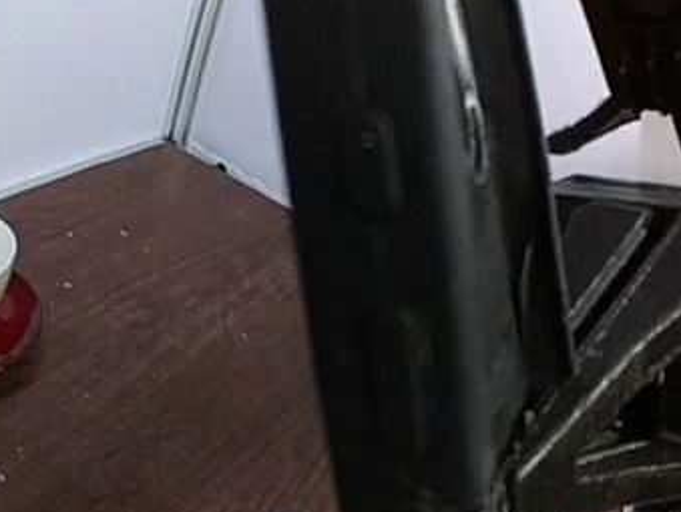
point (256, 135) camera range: 920 mm
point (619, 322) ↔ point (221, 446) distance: 426 mm
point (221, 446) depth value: 498 mm
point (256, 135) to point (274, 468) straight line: 540 mm
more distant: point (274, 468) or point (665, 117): point (274, 468)
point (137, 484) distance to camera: 443 mm
